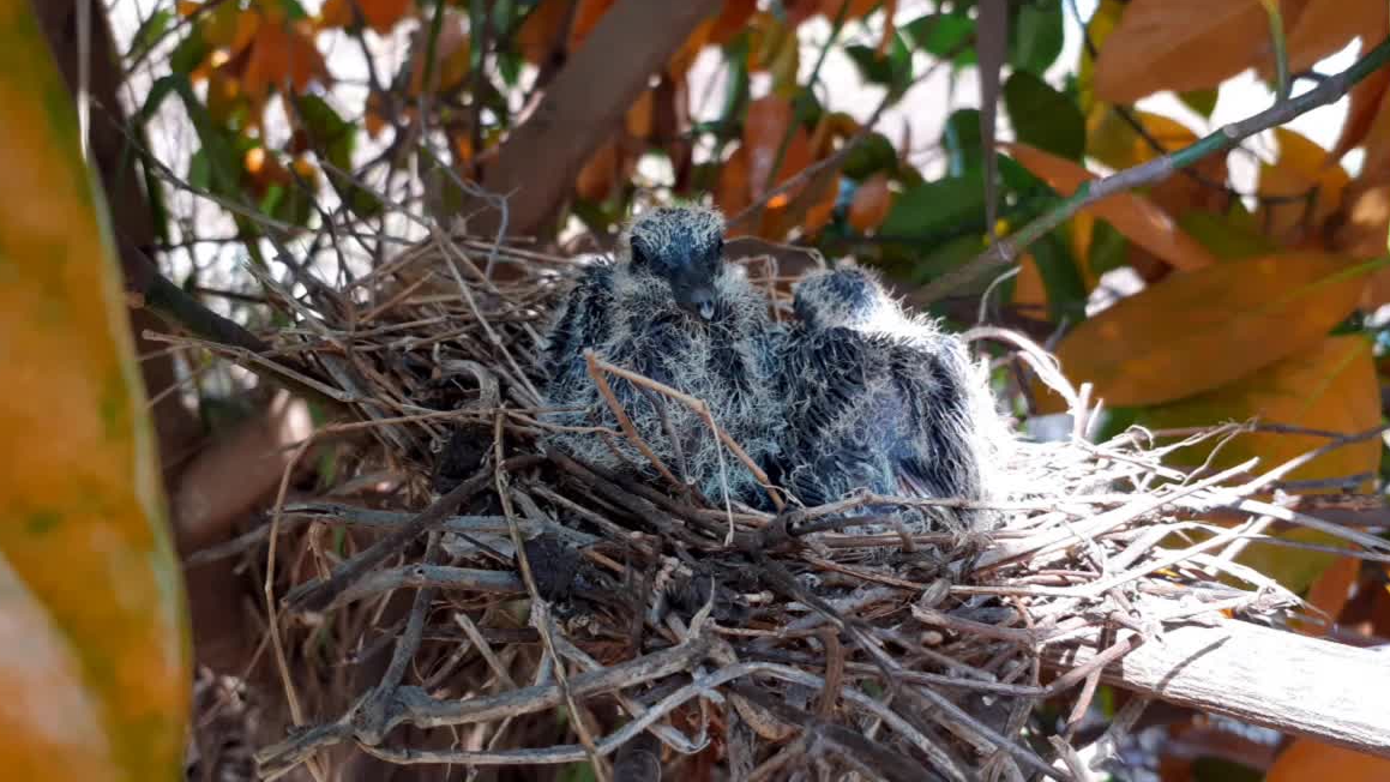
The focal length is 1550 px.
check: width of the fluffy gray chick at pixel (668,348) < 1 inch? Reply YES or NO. NO
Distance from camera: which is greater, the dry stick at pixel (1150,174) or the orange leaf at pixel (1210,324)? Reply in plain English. My answer is the orange leaf.
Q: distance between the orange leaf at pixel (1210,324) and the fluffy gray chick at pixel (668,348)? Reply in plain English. I get 5.9 inches.
